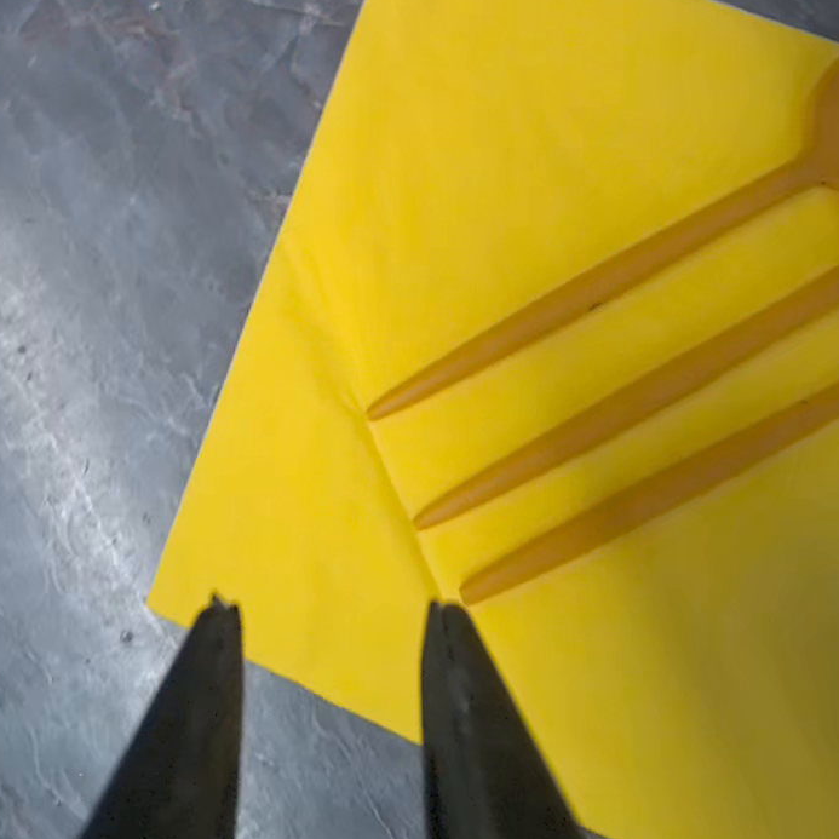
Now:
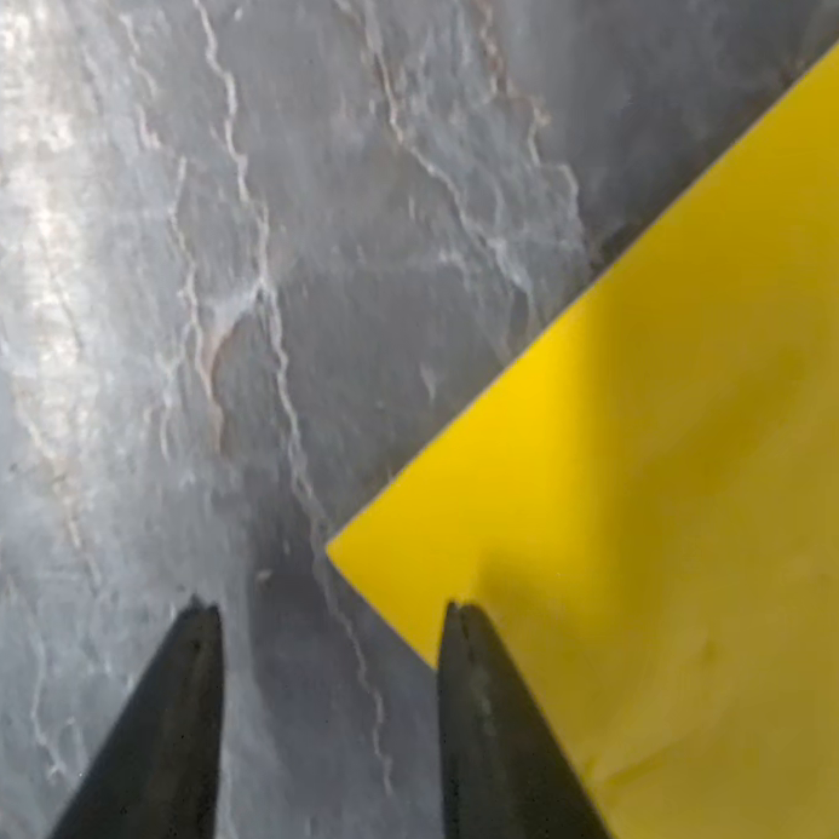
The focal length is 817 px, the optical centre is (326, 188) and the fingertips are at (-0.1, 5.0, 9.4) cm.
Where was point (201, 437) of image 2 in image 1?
[73, 575]
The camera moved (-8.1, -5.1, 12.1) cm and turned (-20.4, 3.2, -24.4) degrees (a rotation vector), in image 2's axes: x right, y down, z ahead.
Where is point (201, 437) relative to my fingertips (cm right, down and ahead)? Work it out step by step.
In image 1: (73, 575)
Lens distortion: small
Corrected for the turn = (73, 575) rotated by (20.4, -3.2, 24.4) degrees = (-29, 134)
Shift in y = 134 − 437 = -303 px
Pixels from centre = 134 − 188 = -54 px
Depth = (focal length × move down − pixels from centre × move ahead) ÷ shift = (817 × (-5.1) − (-54) × 12.1) ÷ (-303) = (-4166.7 − (-653.4)) ÷ (-303) = -3513.3 ÷ (-303) = 11.6 cm
Right of the camera ≈ -1.8 cm
Down from the camera ≈ 3.3 cm
From the fingertips = (right, down, depth) − fingertips = (-1.8, 3.3, 11.6) − (-0.1, 5.0, 9.4) = (-1.7, -1.7, 2.2) cm
Is that point where the fingertips would close? no
